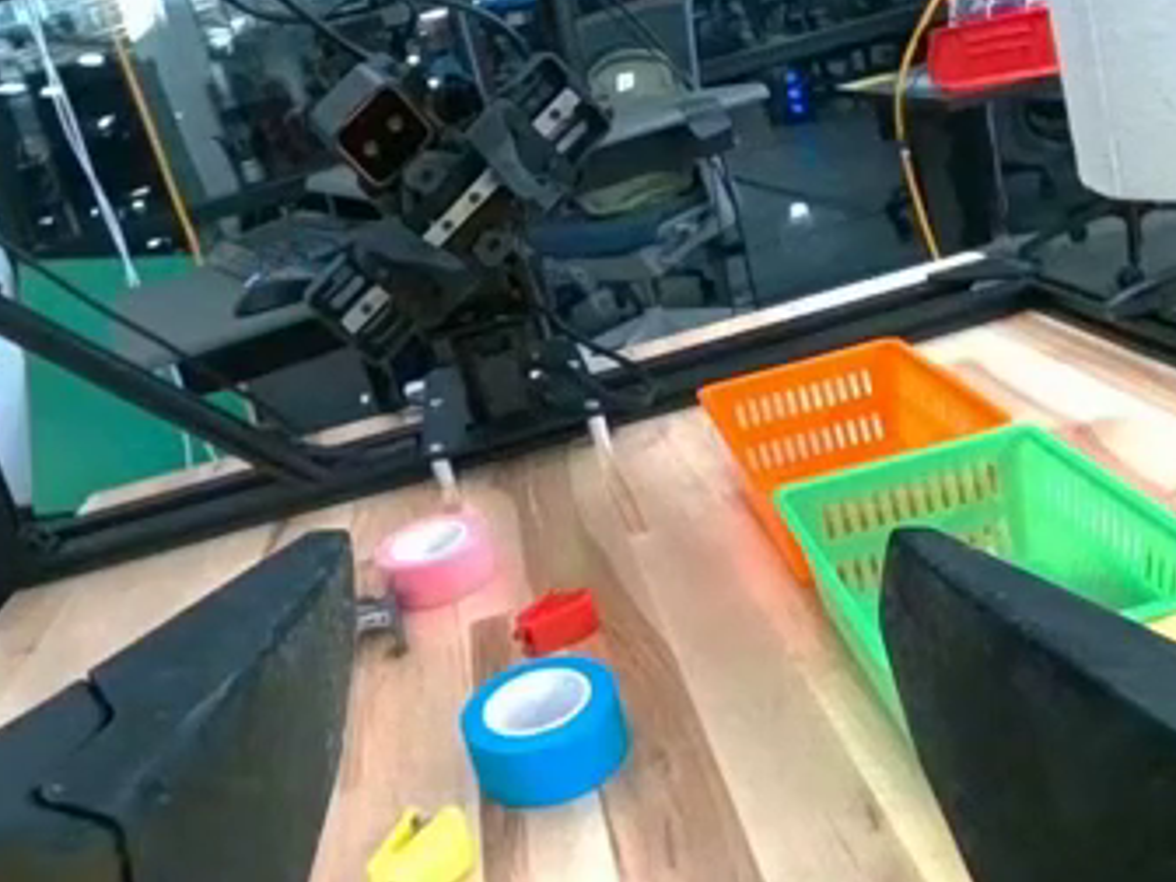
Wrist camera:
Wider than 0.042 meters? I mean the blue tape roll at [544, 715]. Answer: Yep.
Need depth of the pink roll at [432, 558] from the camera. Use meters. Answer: 0.582
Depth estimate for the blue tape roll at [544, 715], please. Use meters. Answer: 0.443
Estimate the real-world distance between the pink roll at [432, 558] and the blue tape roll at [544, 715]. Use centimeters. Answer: 15.5
